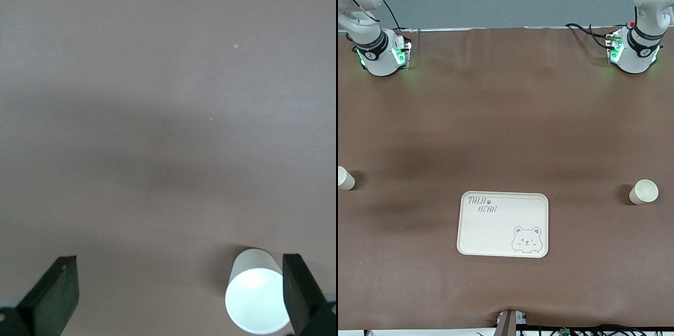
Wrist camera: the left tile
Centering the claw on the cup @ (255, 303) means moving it 0.08 metres to the right and 0.18 metres down.
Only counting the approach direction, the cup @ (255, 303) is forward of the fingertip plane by 0.24 metres.
